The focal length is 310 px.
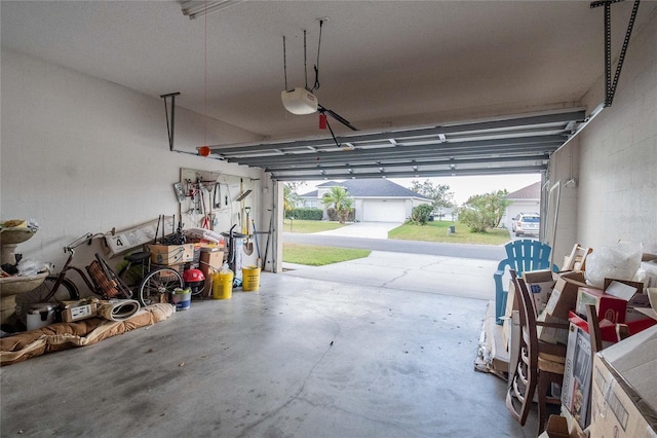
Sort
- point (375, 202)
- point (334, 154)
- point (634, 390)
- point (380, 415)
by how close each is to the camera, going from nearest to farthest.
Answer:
point (634, 390) → point (380, 415) → point (334, 154) → point (375, 202)

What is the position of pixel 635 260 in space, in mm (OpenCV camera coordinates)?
(1912, 259, 1911)

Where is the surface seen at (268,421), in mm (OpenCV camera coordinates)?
(-412, 1384, 2109)

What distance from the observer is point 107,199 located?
174 inches

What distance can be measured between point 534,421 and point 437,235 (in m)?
16.5

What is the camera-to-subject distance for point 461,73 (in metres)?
3.82

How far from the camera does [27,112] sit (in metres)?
3.59

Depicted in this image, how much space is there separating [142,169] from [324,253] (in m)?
6.85

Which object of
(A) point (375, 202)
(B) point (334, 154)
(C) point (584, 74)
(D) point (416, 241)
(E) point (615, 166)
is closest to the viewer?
(E) point (615, 166)

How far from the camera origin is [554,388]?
224 cm

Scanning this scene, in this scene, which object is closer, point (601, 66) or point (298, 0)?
point (298, 0)

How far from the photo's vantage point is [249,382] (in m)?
2.57

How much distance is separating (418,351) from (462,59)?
3233 millimetres

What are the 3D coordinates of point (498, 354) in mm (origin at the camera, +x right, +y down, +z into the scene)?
(1524, 1211, 2758)

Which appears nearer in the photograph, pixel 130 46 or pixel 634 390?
pixel 634 390

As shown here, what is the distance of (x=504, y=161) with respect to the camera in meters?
5.17

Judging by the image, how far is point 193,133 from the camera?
18.5 feet

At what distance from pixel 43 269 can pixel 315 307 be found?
3279 millimetres

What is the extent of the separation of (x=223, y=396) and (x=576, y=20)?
4.32m

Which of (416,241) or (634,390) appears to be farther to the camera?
(416,241)

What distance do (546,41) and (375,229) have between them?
18.3 metres

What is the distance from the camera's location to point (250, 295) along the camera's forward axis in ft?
17.4

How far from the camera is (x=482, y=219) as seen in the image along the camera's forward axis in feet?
61.5
